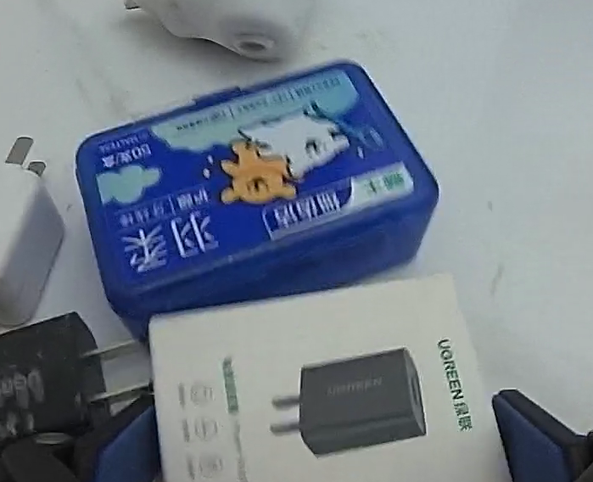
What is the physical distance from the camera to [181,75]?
23.0 centimetres

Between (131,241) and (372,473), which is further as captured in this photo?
(131,241)

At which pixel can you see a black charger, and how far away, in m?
[17, 389], 0.144 m

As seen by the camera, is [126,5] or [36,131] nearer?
[36,131]

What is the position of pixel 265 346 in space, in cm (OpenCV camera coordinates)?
(-0.7, 2.3, 14.1)

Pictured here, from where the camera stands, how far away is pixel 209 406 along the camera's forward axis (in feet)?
0.445

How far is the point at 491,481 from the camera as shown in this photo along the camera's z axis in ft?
0.383

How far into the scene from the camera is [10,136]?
0.219m

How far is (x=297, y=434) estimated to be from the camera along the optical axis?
0.429ft

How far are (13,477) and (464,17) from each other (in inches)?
9.23

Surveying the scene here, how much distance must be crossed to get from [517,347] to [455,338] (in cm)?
4.5

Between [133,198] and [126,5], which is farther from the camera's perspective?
[126,5]

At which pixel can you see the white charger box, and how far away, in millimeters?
(322, 414), 129 millimeters

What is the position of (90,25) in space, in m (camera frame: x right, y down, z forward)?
(-0.089, -0.092, 0.251)

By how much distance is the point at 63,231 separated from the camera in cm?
19.2

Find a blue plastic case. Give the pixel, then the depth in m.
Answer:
[254, 189], 0.160 m

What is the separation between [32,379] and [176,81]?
12.7cm

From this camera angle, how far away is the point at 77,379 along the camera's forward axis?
146 millimetres

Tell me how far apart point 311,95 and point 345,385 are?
0.282ft

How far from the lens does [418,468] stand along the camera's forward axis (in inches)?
4.80
